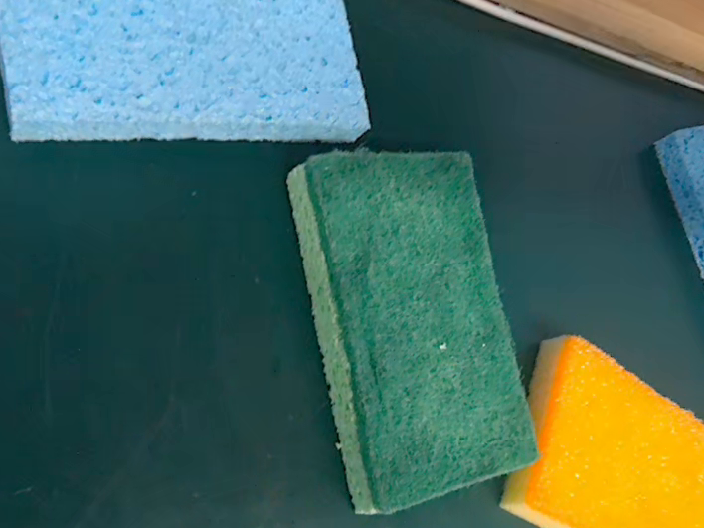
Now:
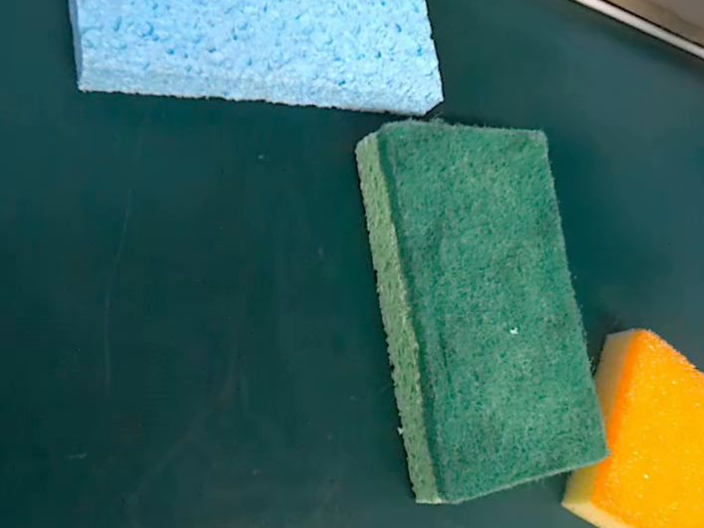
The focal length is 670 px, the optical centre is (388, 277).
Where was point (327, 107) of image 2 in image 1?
[258, 141]
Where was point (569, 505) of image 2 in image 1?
[506, 506]
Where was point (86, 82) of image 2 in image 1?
[17, 133]
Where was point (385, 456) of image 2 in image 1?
[324, 471]
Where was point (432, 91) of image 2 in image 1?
[359, 120]
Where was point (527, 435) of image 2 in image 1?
[458, 444]
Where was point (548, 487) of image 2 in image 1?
[484, 491]
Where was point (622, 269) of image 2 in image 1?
[553, 278]
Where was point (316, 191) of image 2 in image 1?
[250, 222]
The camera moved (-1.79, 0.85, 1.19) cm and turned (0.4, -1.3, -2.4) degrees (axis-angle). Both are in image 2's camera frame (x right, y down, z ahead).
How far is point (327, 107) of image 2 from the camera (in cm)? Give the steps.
In image 1: (258, 141)
Lens distortion: small, but non-square pixels can throw off triangulation
Estimated depth ≈ 22.5 cm
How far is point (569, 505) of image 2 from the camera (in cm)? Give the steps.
In image 1: (506, 506)
Lens distortion: small, but non-square pixels can throw off triangulation
Estimated depth ≈ 23.8 cm
